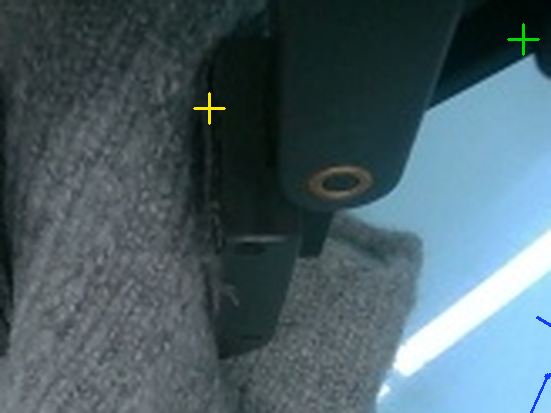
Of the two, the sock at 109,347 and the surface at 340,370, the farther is the surface at 340,370.
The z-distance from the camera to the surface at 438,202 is 165mm.
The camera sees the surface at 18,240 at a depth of 86mm.
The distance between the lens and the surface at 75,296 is 84mm.
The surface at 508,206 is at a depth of 166mm.
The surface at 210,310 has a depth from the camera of 95mm.
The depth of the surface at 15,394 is 87mm.
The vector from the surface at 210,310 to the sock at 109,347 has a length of 15mm.
